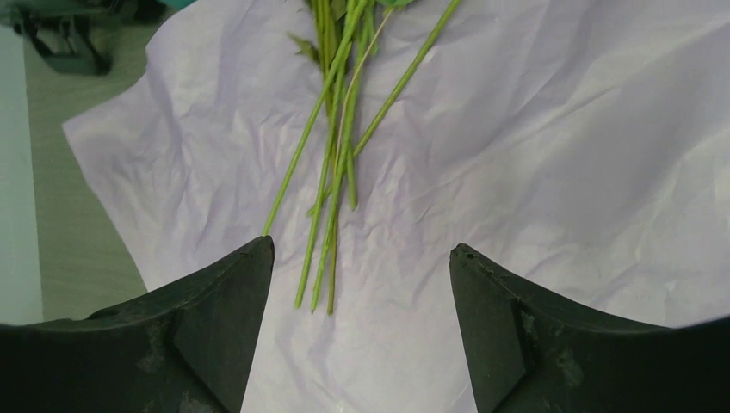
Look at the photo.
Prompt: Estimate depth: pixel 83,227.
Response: The camera is 20.5 inches from pixel 83,227.

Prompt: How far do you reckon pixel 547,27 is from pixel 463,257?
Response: Best guess: 7.0 inches.

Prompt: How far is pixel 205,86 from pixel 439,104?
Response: Roughly 9.2 inches.

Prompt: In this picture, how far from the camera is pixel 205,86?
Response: About 14.2 inches from the camera.

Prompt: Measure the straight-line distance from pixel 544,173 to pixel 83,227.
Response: They're about 23.3 inches apart.

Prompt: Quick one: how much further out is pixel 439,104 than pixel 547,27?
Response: by 1.5 inches

